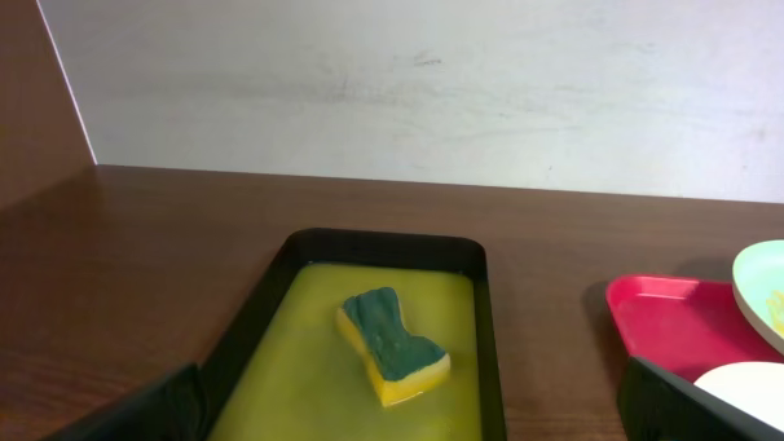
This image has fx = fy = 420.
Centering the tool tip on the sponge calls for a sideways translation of 0.6 cm left.
